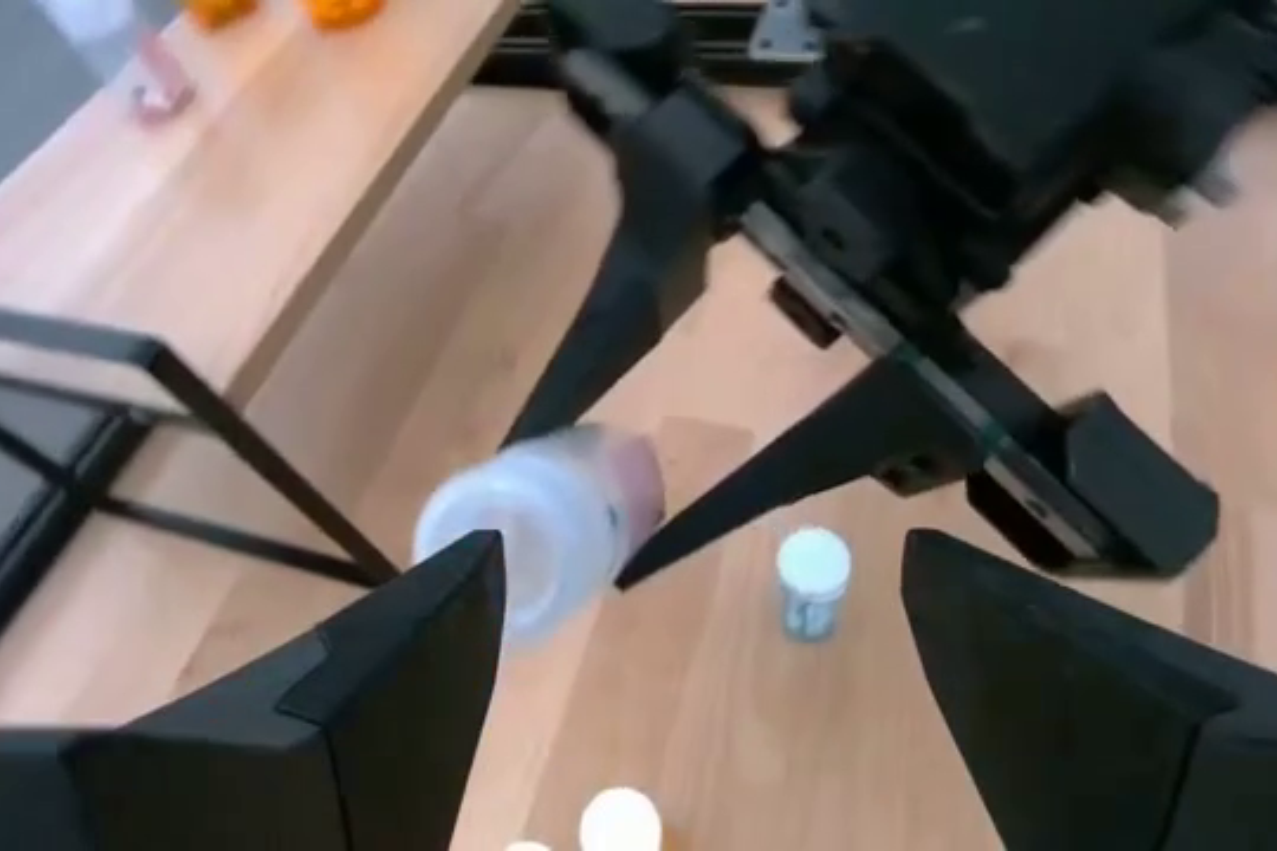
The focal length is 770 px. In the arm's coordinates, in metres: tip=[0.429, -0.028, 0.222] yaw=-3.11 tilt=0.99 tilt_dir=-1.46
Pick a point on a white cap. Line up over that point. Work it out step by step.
White cap: at (809, 554)
Where the gripper would land: (730, 830)
Error right in the picture ≈ 0.037 m
Error up in the picture ≈ 0.080 m
Picture right, in the arm's axes = (cos(yaw), sin(yaw)) = (cos(-3.11), sin(-3.11)) = (-1.000, -0.032)
Picture up, in the arm's axes = (-sin(yaw), cos(yaw)) = (0.032, -1.000)
Move = error right * picture right + error up * picture up = 0.037 * (-1.000, -0.032) + 0.080 * (0.032, -1.000) = (-0.034, -0.081) m
New position = tip + move = (0.429, -0.028) + (-0.034, -0.081) = (0.395, -0.109) m
Length of the move = sqrt((-0.034)^2 + (-0.081)^2) = 0.088 m
Lined up before moving (within 0.02 m)? 0.088 >= 0.02, so no
